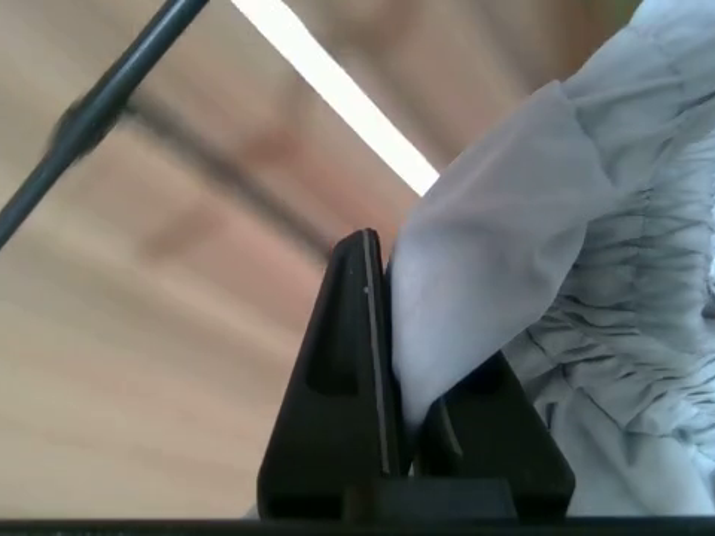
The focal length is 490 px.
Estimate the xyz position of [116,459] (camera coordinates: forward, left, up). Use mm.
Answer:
(1102, 557, -443)

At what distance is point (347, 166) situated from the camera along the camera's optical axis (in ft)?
2.602

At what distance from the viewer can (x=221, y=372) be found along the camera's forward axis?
1021 mm

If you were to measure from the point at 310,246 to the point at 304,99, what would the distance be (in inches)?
10.01

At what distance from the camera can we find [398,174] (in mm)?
829

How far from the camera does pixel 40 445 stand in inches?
39.13

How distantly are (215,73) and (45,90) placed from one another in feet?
0.673

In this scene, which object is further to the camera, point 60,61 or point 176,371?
point 176,371

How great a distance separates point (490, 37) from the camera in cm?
72.3

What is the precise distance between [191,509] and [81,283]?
34.50 inches

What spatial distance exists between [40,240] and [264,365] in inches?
20.07

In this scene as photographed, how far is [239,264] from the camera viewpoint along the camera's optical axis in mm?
859

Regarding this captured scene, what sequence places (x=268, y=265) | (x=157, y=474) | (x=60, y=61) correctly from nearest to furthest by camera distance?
1. (x=60, y=61)
2. (x=268, y=265)
3. (x=157, y=474)

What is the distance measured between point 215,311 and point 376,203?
1.191 feet

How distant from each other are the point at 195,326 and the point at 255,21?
0.561m

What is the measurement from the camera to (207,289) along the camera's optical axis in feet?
2.833

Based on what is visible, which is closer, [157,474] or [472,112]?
[472,112]

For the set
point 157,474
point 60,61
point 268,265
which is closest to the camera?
point 60,61

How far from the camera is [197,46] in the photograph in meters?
0.615

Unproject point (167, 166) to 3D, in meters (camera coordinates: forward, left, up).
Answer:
(0.698, 0.276, 0.148)

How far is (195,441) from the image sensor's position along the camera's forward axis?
3.766 feet

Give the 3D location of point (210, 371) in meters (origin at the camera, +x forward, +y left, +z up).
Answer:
(1.009, 0.309, -0.217)

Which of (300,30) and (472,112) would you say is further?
(472,112)
